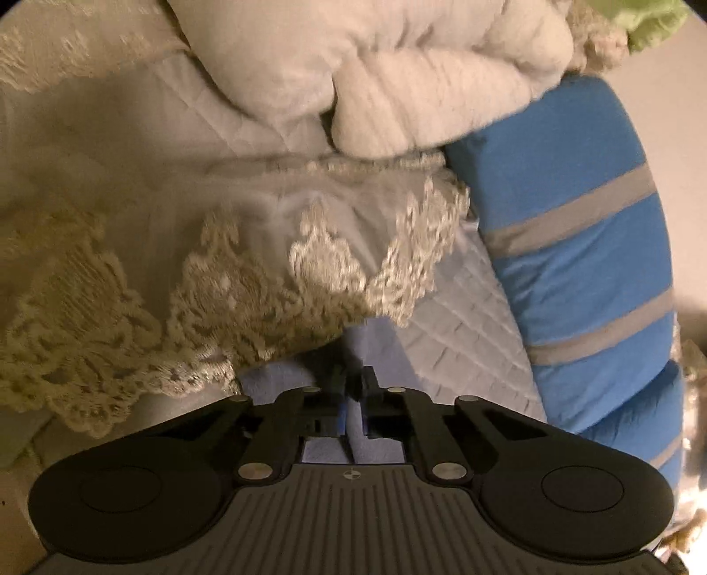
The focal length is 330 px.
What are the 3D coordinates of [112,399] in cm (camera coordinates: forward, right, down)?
(10.7, -10.1, 4.4)

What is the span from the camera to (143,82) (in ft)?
0.488

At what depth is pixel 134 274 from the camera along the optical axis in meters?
0.115

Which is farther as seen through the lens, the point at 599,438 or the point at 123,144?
the point at 599,438

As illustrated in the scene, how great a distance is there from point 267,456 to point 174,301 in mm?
93

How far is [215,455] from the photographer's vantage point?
0.210ft

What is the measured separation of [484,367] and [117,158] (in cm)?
41.3

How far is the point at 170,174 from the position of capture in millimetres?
177

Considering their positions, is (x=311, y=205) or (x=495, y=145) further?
(x=495, y=145)

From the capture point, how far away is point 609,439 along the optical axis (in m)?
0.451

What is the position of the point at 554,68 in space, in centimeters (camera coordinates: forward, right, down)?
(24.2, 22.4, -25.0)

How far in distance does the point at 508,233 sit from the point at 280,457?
45.6 centimetres

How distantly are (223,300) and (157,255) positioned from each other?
38 millimetres

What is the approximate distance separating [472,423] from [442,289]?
28.0 centimetres

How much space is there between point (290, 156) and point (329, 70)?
0.112 m

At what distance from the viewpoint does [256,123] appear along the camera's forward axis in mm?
236

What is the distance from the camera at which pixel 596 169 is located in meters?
0.344

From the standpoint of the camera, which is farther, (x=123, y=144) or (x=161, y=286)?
(x=123, y=144)

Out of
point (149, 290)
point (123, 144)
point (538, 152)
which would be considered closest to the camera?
point (149, 290)

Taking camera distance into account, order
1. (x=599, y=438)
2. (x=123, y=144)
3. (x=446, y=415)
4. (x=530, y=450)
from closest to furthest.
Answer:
(x=530, y=450) < (x=446, y=415) < (x=123, y=144) < (x=599, y=438)

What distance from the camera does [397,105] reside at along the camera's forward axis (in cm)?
25.0

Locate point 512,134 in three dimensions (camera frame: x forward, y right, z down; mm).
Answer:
(358, 213, -214)

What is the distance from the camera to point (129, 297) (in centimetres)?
11.2
